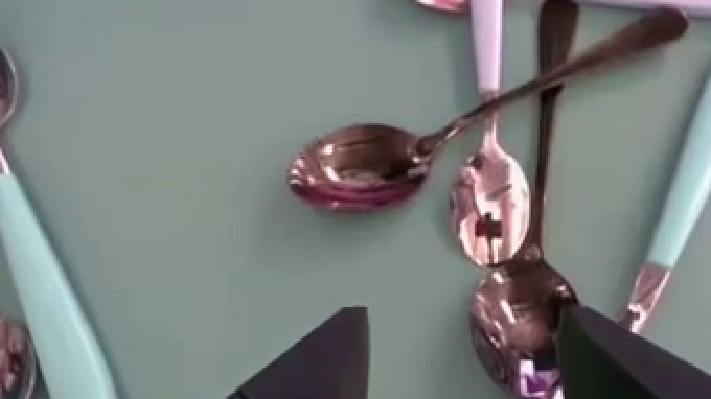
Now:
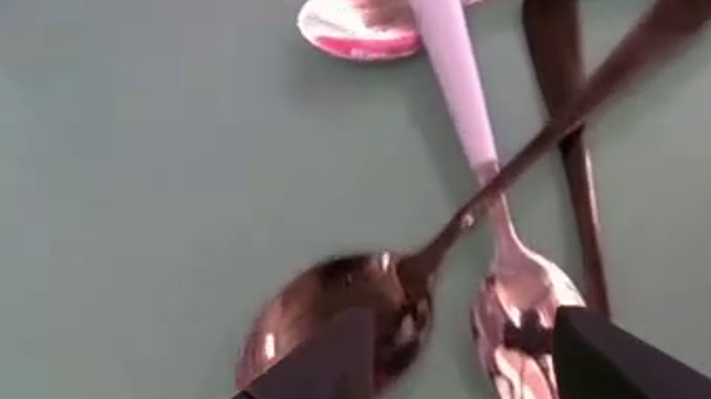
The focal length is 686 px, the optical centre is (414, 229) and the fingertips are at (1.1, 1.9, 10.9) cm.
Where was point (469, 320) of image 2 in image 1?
[451, 185]
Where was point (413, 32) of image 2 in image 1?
out of view
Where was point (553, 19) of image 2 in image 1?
[560, 18]
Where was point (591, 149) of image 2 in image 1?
[561, 102]
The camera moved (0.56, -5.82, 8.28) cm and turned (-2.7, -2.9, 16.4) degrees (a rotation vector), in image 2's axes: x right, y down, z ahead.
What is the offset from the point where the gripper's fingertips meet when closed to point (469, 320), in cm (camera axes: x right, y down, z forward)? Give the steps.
Same point in image 1: (451, 185)
Lens distortion: small
Without the rotation = (451, 185) rotated by (2.7, 2.9, -16.4) degrees = (467, 139)
Parallax in y = 139 − 320 = -181 px
Pixels from centre = 139 − 229 = -90 px
Depth = (focal length × move down − pixels from centre × move ahead) / parallax = (686 × (-5.82) − (-90) × 8.28) / (-181) = (-3992.52 − (-745.2)) / (-181) = -3247.32 / (-181) = 17.9 cm
Right of the camera = (x − centre x) × depth / focal length = (469 − 414) × 17.9 / 686 = 1.4 cm
Down from the camera = (y − centre y) × depth / focal length = (320 − 229) × 17.9 / 686 = 2.4 cm
Offset = (right, down, depth) − fingertips = (1.4, 2.4, 17.9) − (1.1, 1.9, 10.9) = (0.3, 0.5, 7.0) cm
Between the fingers? no
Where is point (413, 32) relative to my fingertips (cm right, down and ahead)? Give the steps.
Same point in image 1: out of view, so can't triangulate
Depth by eye ≈ 20.1 cm
Right of the camera = (x − centre x) × depth / focal length = (413 − 414) × 20.1 / 686 = 0.0 cm
Down from the camera = (y − centre y) × depth / focal length = (32 − 229) × 20.1 / 686 = -5.8 cm
Offset = (right, down, depth) − fingertips = (0.0, -5.8, 20.1) − (1.1, 1.9, 10.9) = (-1.1, -7.7, 9.2) cm
Between the fingers? no
